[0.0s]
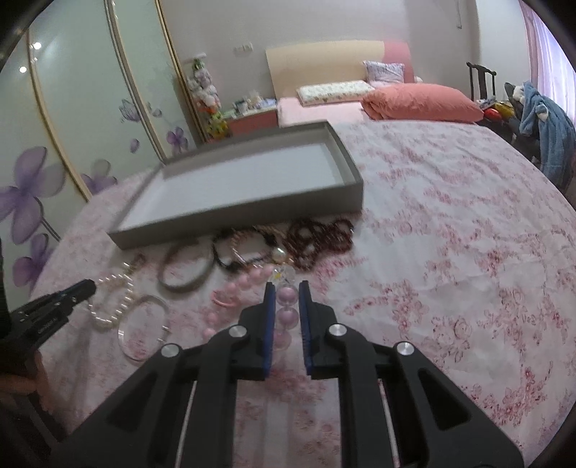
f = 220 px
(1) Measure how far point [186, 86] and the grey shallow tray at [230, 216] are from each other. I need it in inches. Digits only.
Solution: 91.3
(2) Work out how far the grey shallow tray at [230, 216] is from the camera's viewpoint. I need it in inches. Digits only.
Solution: 8.5
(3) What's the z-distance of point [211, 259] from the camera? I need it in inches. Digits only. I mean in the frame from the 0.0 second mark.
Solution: 8.1
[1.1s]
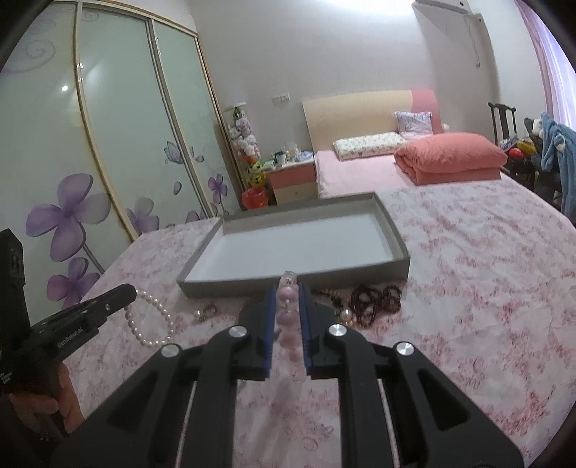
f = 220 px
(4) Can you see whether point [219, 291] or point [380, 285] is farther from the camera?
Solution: point [219, 291]
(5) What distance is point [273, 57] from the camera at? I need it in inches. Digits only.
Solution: 68.6
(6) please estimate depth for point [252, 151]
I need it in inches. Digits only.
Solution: 83.5
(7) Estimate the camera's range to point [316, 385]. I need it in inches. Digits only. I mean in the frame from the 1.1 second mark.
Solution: 6.6
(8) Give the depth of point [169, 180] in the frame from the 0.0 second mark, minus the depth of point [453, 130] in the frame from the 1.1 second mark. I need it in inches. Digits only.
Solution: -57.0
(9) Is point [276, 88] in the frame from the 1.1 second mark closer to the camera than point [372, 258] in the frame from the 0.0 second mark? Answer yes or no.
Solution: No.
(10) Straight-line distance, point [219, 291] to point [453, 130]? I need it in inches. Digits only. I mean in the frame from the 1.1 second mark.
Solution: 112.3
